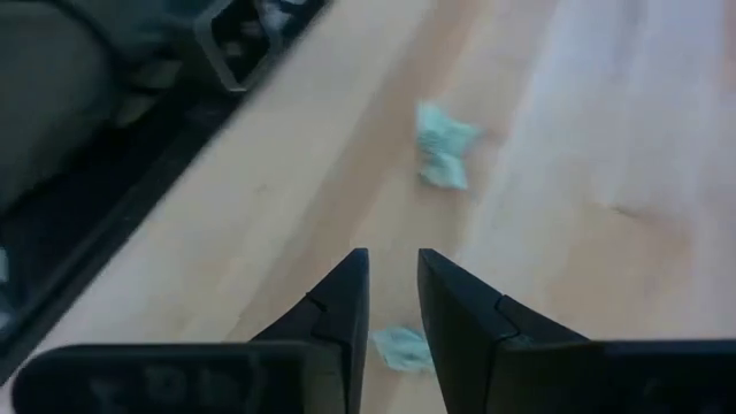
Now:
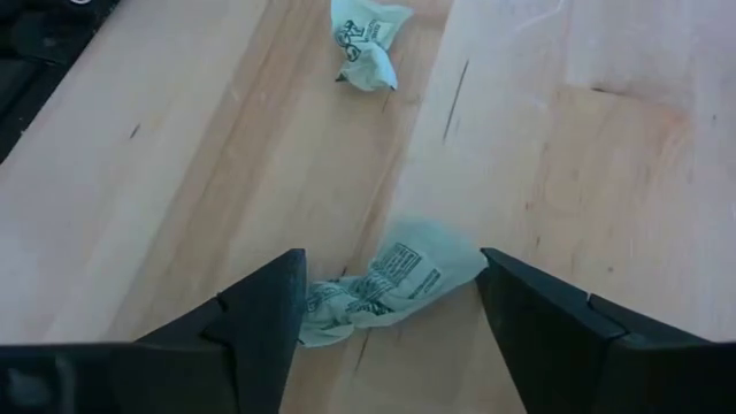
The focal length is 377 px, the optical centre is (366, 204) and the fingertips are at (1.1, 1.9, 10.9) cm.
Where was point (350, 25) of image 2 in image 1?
[430, 134]
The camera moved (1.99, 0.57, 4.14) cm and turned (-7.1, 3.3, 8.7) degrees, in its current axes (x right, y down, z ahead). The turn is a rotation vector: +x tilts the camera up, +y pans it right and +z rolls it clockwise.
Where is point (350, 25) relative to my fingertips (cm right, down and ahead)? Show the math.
In image 1: (430, 134)
Lens distortion: small
Corrected for the turn = (430, 134) rotated by (7.1, -3.3, -8.7) degrees = (394, 78)
Shift in y = 78 - 25 = 53 px
Pixels from centre = 78 - 204 = -126 px
Depth = (focal length · move down - pixels from centre · move ahead) / shift = (377 · 0.57 - (-126) · 4.14) / 53 = (214.89 - (-521.64)) / 53 = 736.53 / 53 = 13.9 cm
Right of the camera = (x - centre x) · depth / focal length = (350 - 366) · 13.9 / 377 = -0.6 cm
Down from the camera = (y - centre y) · depth / focal length = (25 - 204) · 13.9 / 377 = -6.6 cm
Offset = (right, down, depth) - fingertips = (-0.6, -6.6, 13.9) - (1.1, 1.9, 10.9) = (-1.7, -8.5, 3.0) cm
Between the fingers? no
